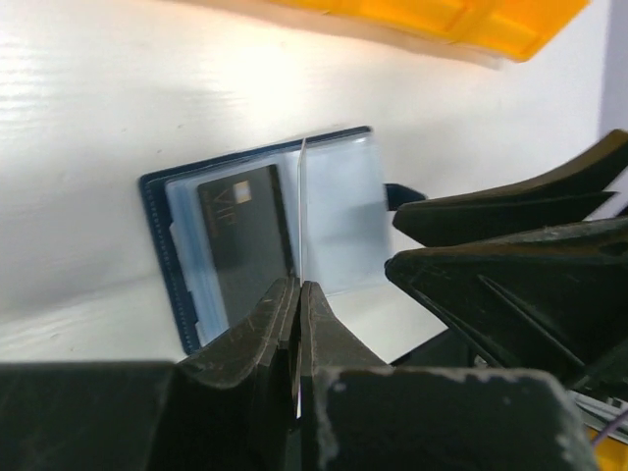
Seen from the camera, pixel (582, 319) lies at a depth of 159 mm.
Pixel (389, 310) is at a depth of 352 mm.
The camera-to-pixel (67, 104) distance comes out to 184 mm.
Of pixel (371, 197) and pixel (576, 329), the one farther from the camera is pixel (371, 197).
